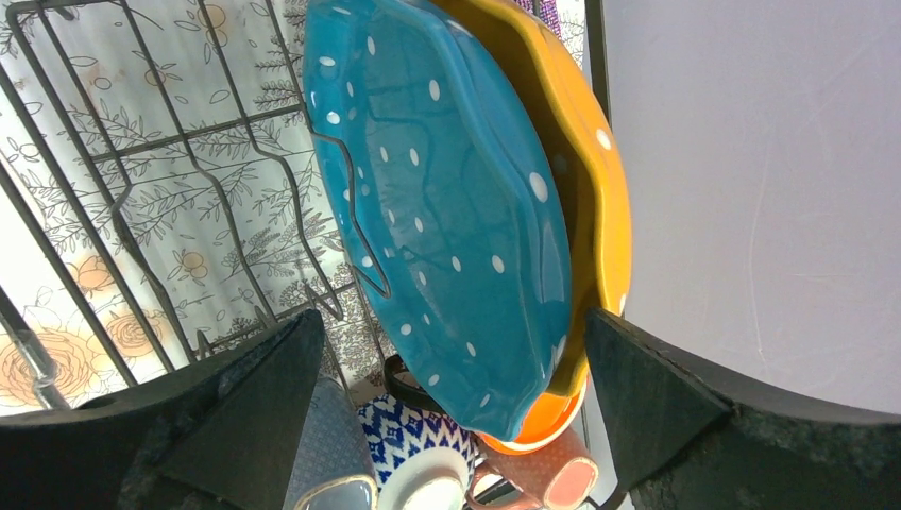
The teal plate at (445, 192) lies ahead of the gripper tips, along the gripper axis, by 5.1 centimetres.
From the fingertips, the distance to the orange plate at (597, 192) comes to 5.9 centimetres.
